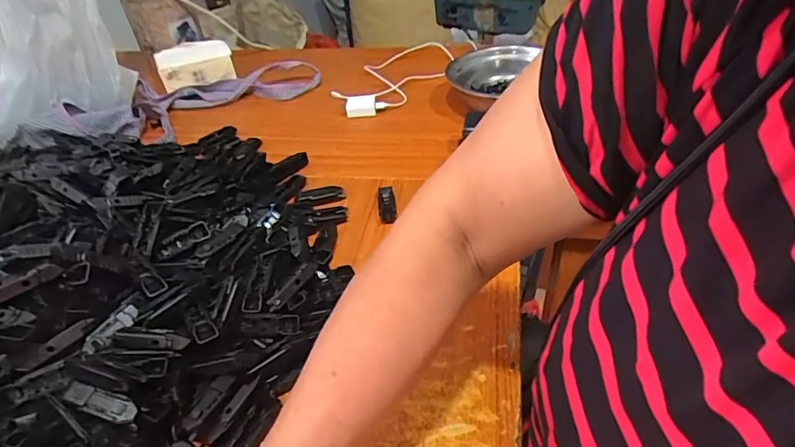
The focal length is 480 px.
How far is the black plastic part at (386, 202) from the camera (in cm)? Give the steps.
Endpoints: (383, 186), (389, 224)
Real size: about 4.8 cm
Size in the image = sqrt((389 - 383)^2 + (224 - 186)^2) = 38 px
Distance from the camera = focal length * real size / size in the image = 480 * 4.8 / 38 = 60.6 cm
